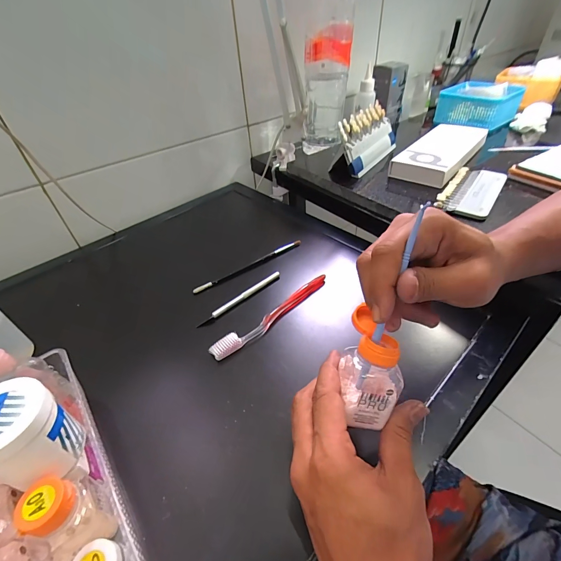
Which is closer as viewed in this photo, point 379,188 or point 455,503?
point 455,503

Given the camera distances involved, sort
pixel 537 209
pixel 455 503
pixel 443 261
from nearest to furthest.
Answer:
pixel 443 261 < pixel 537 209 < pixel 455 503

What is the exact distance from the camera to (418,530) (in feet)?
0.605

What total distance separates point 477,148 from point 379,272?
0.482 metres

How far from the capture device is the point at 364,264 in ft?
0.764

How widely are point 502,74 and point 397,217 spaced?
76.3cm

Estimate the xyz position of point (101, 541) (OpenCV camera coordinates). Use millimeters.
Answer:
(-127, 186, 218)

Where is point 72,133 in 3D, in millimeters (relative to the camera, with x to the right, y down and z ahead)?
(-463, -327, 682)

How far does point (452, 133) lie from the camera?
57.0 centimetres

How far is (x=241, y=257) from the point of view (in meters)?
0.621

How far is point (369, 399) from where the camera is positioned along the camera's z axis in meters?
0.225

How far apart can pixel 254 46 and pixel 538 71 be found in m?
0.609

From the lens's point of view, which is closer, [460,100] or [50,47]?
[50,47]

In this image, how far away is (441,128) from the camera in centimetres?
58.7

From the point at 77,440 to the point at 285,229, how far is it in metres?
0.453

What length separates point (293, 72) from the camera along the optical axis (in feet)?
1.689

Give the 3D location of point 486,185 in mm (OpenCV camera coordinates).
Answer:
(308, -143, 458)

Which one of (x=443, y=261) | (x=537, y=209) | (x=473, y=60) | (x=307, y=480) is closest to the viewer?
(x=307, y=480)

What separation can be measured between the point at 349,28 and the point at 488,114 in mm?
319

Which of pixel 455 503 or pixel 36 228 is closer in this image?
pixel 455 503

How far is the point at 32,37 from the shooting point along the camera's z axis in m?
0.533

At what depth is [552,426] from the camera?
3.678 ft

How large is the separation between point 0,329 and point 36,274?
24.2 cm
